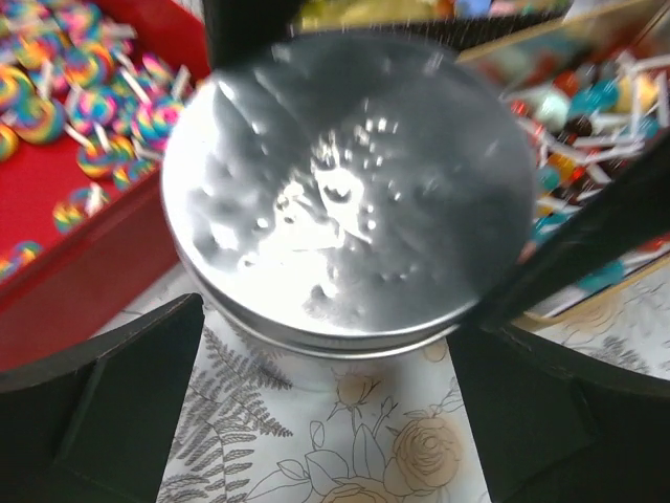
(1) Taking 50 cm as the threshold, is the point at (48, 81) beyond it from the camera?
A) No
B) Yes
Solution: A
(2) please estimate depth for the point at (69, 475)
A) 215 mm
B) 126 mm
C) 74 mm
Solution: C
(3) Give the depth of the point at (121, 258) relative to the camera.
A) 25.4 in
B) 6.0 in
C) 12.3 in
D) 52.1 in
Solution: B
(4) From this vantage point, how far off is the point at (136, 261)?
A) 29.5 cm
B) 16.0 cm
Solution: B
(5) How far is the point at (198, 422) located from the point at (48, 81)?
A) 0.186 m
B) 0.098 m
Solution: A
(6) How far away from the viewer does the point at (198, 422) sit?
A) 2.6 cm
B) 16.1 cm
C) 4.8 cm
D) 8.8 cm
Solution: B
